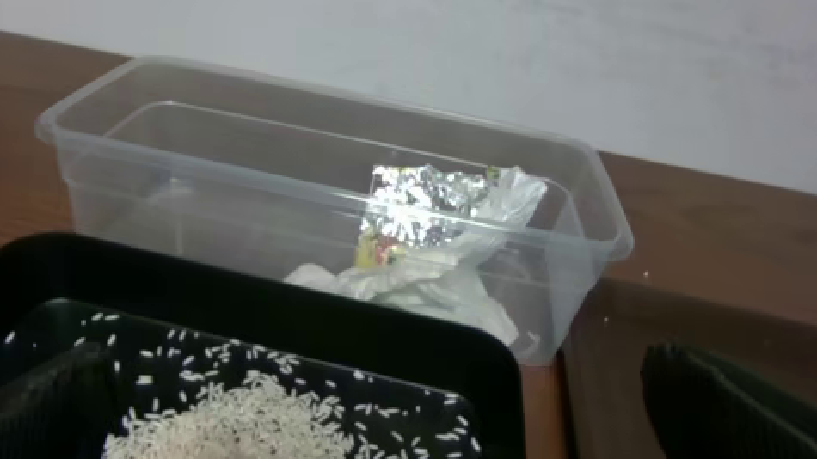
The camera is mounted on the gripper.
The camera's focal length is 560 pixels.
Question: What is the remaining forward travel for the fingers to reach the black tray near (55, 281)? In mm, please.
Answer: 181

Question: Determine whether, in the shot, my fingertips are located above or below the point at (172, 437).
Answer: above

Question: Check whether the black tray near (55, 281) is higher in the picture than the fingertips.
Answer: yes

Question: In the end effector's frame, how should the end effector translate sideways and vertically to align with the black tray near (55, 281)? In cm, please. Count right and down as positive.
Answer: [-18.3, 12.0]

